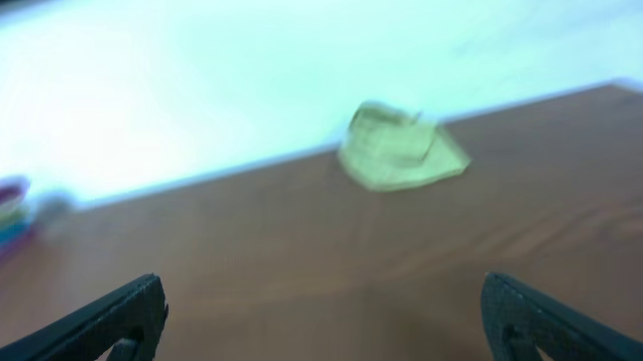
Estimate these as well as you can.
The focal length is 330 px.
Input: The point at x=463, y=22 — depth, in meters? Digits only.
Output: 0.560
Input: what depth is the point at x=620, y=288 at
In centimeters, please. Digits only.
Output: 28.9
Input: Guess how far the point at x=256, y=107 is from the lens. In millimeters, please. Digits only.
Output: 625
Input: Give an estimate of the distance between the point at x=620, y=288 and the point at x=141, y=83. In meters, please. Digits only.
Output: 0.725
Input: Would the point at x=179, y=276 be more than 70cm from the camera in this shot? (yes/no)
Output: No
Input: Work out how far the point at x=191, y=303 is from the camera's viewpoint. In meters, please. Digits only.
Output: 0.387
